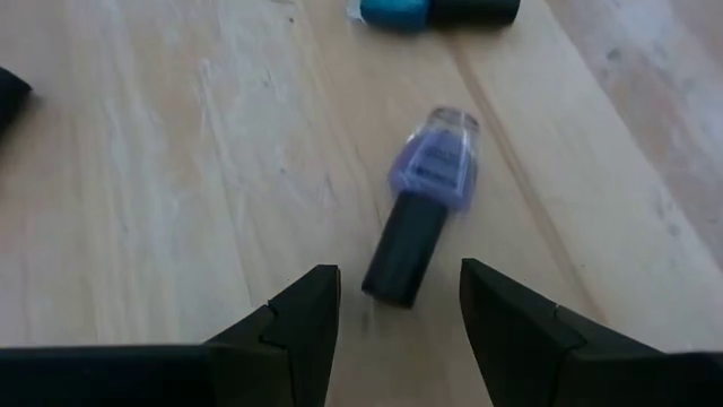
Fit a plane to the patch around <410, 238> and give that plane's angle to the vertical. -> approximately 73°
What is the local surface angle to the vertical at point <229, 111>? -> approximately 90°
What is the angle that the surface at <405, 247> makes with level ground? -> approximately 16°
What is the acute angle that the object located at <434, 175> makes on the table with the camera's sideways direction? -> approximately 62°
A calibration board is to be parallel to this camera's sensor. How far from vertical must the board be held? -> approximately 70°
